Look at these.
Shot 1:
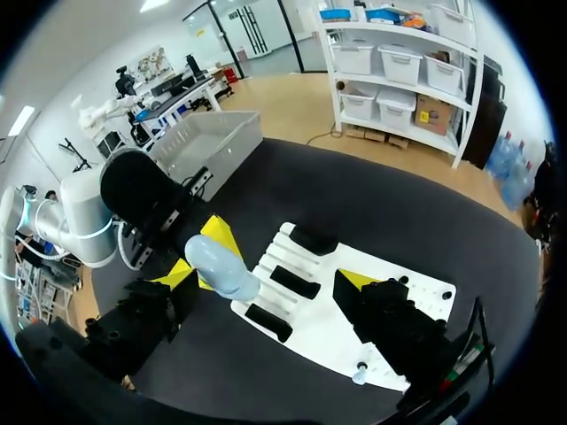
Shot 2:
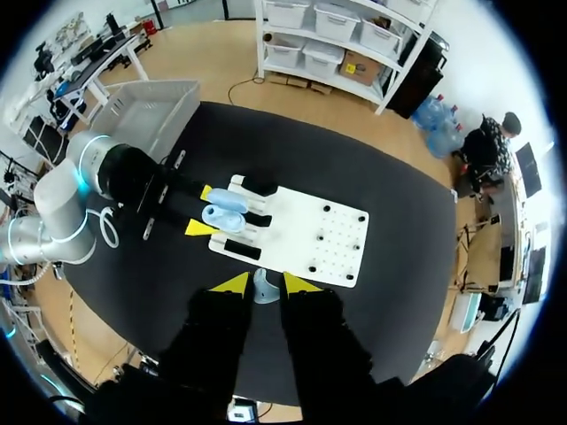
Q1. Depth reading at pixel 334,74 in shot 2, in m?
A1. roughly 1.29 m

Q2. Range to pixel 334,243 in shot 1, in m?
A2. roughly 0.22 m

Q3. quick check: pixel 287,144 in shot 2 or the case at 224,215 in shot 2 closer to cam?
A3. the case at 224,215 in shot 2

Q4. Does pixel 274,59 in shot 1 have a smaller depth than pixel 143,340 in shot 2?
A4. no

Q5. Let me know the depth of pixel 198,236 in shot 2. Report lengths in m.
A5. roughly 0.34 m

